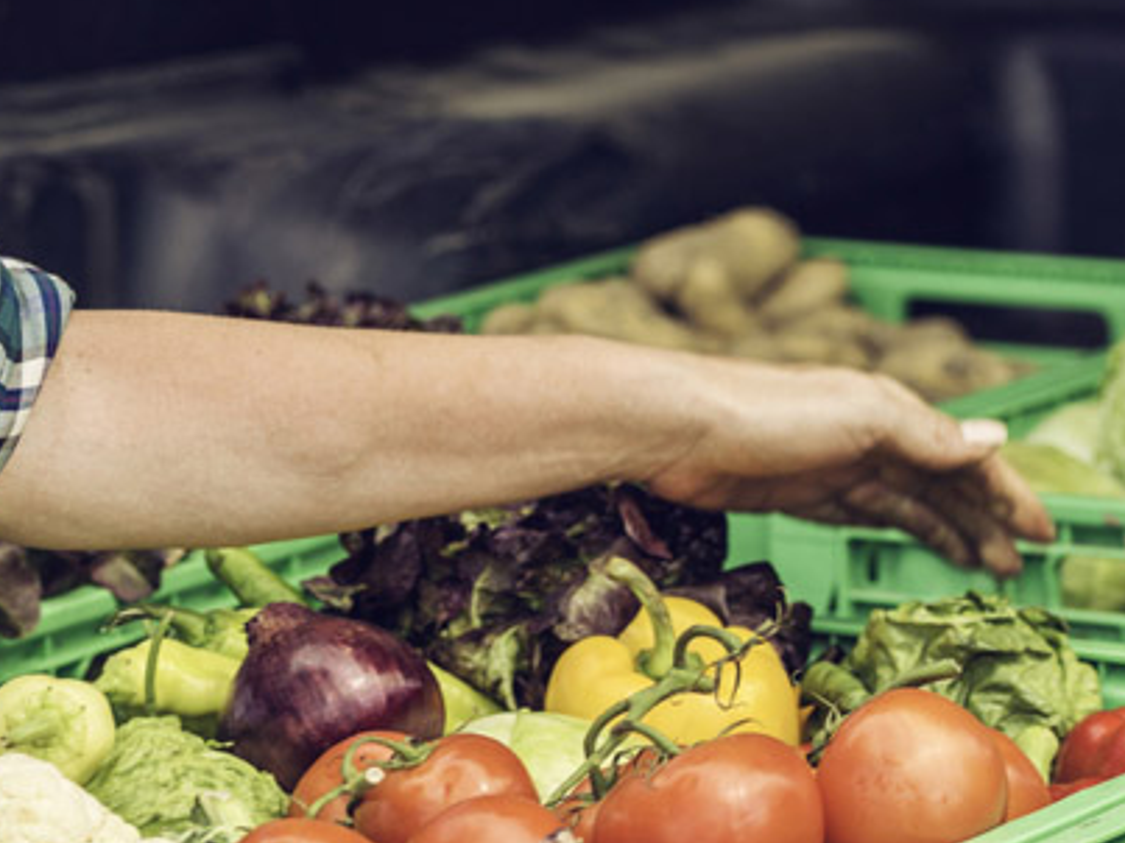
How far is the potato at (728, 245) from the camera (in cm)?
435.5
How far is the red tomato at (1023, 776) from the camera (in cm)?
247.3
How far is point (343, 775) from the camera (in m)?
2.479
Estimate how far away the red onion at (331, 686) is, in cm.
259.0
